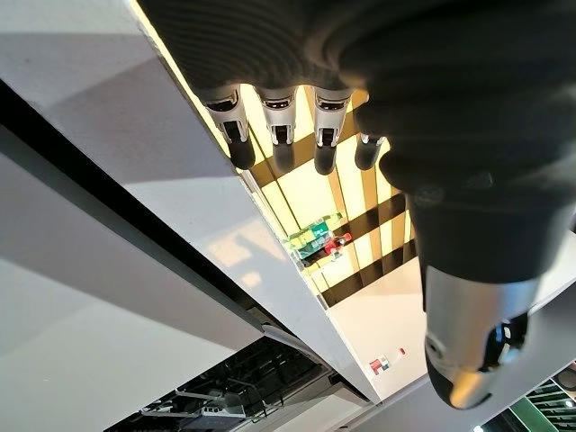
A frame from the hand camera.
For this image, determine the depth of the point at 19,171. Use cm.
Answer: The camera is 9.5 centimeters from the point at 19,171.
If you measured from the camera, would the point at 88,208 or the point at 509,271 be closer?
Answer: The point at 509,271 sits closer.
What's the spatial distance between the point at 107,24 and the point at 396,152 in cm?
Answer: Straight line: 8.4 centimeters.
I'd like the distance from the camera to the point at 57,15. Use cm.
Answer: It's roughly 7.2 centimeters from the lens.
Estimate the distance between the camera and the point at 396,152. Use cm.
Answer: Estimated at 6.8 centimeters.
